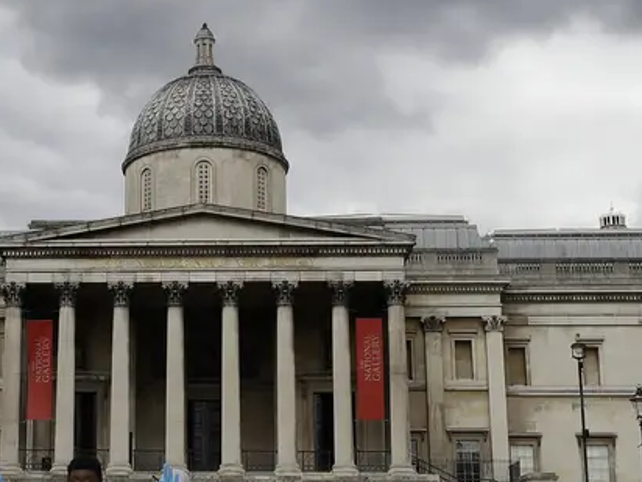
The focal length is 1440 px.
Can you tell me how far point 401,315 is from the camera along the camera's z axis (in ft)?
173

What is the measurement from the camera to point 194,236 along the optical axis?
172 feet

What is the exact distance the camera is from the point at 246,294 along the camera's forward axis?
176 ft

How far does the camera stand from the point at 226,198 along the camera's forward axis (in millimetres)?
57792

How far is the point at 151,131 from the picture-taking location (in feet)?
198

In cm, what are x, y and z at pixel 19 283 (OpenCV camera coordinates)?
(-1097, 153, 5198)

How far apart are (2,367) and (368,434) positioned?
47.1 ft

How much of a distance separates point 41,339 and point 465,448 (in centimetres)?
1707

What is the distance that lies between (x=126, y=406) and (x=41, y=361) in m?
3.46

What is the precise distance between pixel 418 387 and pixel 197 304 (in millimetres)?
9187

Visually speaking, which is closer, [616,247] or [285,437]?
[285,437]

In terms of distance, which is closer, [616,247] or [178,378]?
[178,378]

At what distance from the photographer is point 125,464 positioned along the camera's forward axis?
49972 mm

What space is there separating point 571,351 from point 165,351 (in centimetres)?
1609

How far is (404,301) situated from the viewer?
5494cm

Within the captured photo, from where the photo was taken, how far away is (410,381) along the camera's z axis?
5638 cm

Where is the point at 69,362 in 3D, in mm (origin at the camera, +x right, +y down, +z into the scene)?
(-9052, 4368, 51521)

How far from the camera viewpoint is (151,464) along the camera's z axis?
183ft

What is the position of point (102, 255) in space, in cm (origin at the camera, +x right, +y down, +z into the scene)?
(-799, 51, 5227)

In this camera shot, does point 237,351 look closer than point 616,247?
Yes

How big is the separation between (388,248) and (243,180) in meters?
8.45
